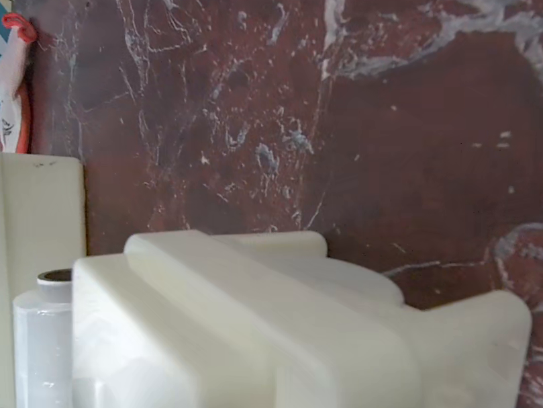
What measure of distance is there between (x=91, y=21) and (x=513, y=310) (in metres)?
0.335

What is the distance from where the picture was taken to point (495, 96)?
5.09 inches

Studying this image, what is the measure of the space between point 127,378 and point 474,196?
0.106 metres

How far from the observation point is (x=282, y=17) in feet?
0.635

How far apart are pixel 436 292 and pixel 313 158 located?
0.223 feet

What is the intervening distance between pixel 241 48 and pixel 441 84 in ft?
0.340

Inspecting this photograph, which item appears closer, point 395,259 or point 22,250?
point 395,259

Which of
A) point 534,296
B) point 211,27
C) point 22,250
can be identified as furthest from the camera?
point 22,250

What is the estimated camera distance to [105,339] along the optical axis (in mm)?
105

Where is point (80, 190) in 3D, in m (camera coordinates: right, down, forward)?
(-0.149, -0.009, 0.359)

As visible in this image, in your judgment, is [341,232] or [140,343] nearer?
[140,343]

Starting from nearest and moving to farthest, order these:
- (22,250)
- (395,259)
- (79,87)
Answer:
(395,259) → (22,250) → (79,87)

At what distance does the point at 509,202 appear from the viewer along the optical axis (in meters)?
0.127

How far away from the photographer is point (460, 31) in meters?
0.137

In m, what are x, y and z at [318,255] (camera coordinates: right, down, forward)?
(0.018, 0.019, 0.172)

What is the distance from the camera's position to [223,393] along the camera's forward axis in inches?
2.94

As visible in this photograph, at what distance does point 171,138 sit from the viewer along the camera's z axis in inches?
10.33

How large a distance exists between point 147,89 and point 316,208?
0.504ft

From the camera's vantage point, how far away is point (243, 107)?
21.4 cm

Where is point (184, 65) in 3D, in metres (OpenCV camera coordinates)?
(-0.047, -0.069, 0.250)

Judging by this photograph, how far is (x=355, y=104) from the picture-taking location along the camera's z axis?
16.6 cm

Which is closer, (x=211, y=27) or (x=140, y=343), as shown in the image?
(x=140, y=343)

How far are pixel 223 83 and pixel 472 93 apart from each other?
12.5 cm
